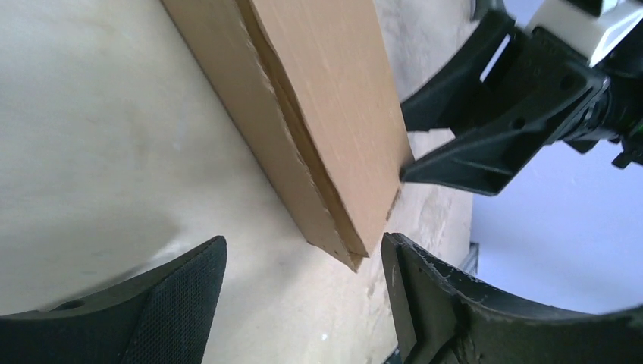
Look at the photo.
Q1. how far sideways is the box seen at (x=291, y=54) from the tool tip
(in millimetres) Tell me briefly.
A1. I'd say 6 millimetres left.

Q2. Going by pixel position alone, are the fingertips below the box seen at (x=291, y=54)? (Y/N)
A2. Y.

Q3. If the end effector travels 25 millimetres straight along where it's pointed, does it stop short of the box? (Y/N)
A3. Y

